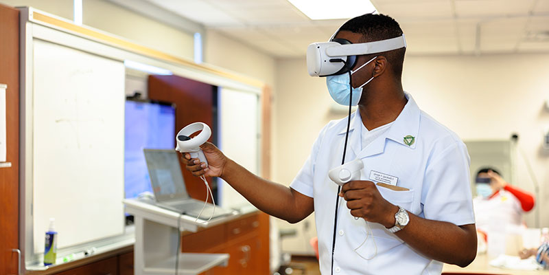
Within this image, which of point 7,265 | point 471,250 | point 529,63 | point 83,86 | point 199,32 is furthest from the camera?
point 529,63

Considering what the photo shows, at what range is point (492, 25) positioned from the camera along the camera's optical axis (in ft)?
16.8

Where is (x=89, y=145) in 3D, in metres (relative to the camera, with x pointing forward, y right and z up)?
(2.96, -0.97, -0.04)

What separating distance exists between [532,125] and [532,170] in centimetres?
54

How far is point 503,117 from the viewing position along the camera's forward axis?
6930 millimetres

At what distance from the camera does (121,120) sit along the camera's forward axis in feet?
10.6

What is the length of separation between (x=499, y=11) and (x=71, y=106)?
341cm

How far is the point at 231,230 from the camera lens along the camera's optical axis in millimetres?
4531

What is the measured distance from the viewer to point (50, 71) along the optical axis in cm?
264

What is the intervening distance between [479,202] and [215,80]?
9.68 feet

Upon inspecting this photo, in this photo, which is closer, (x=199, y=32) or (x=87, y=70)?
(x=87, y=70)

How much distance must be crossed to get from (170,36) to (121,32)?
2.47 ft

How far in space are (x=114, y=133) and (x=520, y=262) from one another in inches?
93.8

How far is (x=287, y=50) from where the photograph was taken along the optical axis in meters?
6.81

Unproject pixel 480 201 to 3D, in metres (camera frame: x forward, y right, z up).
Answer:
(5.61, 2.05, -0.63)

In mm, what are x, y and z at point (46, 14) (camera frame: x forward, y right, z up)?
(2582, -1047, 562)

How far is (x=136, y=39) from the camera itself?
13.8 feet

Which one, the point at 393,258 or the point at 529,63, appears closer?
the point at 393,258

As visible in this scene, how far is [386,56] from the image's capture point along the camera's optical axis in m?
1.52

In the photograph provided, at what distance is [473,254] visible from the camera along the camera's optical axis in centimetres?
140

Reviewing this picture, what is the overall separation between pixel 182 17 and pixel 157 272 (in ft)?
8.14

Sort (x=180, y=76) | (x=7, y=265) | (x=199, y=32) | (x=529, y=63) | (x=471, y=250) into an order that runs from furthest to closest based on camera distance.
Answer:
(x=529, y=63) → (x=199, y=32) → (x=180, y=76) → (x=7, y=265) → (x=471, y=250)

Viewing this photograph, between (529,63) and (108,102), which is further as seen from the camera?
(529,63)
